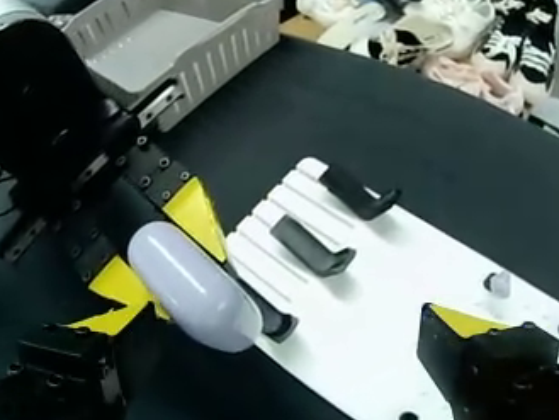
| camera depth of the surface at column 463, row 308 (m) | 0.238 |
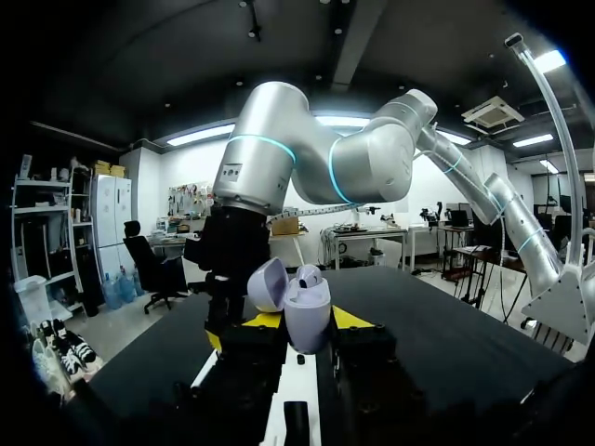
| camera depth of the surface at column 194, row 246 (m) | 0.219 |
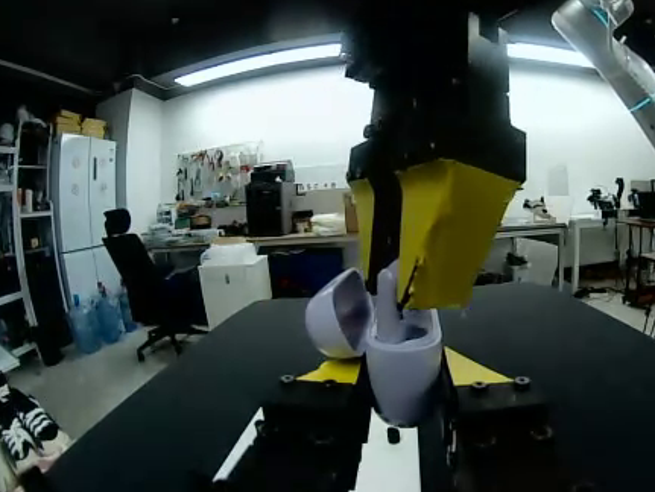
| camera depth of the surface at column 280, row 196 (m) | 2.761 |
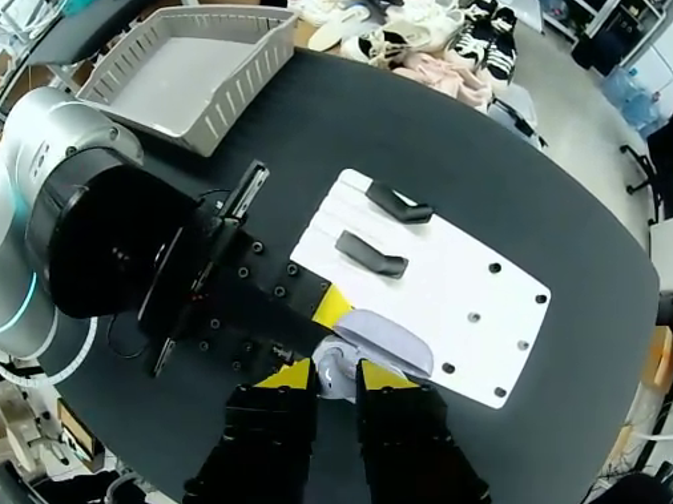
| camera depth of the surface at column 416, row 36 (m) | 0.555 |
